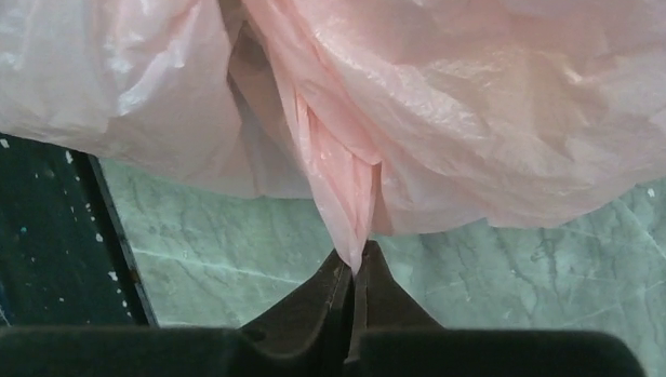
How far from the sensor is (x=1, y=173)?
23.4 centimetres

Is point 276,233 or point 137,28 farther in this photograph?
point 276,233

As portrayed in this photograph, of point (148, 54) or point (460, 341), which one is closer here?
point (460, 341)

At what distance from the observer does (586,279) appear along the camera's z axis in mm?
219

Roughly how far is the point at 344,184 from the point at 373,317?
0.05 meters

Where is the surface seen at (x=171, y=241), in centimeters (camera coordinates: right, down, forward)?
(-7.8, 2.6, 23.7)

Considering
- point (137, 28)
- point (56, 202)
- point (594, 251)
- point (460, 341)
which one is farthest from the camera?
point (56, 202)

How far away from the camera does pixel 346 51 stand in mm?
111

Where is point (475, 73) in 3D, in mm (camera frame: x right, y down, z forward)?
(34, -27, 109)

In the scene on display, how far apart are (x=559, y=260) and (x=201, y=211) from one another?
0.572 feet

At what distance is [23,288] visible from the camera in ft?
0.82

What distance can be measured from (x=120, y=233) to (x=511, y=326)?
20.0 cm

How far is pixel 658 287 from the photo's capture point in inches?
8.50

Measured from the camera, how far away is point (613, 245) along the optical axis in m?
0.21

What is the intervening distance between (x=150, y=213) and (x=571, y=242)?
20.3 cm

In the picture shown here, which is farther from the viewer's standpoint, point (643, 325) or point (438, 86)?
point (643, 325)

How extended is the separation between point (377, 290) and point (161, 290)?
0.583ft

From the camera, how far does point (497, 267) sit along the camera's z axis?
0.22 metres

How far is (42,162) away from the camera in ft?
0.76

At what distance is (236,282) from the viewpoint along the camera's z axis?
239mm

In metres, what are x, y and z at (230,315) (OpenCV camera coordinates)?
(-0.052, 0.065, 0.245)

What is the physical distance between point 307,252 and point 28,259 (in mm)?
139

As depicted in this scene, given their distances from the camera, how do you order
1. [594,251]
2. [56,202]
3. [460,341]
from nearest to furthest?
[460,341]
[594,251]
[56,202]
